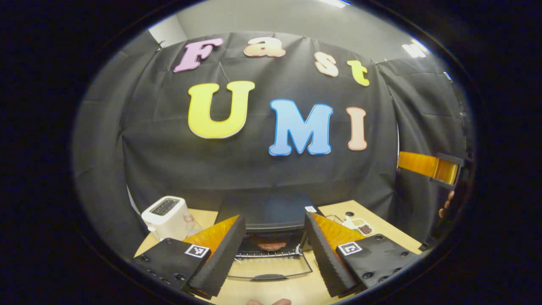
* **the surface at (204, 142)/the surface at (189, 243) closer to camera:** the surface at (189, 243)
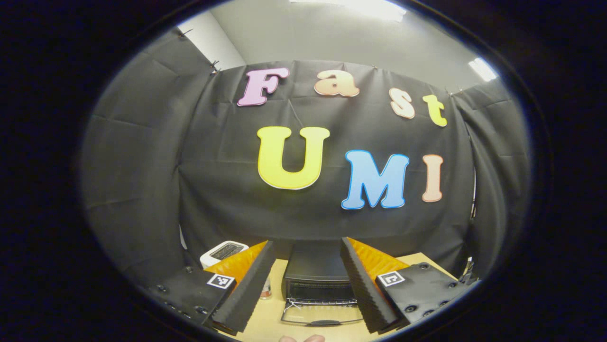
* **the surface at (227, 113)/the surface at (273, 277) closer to camera:** the surface at (273, 277)
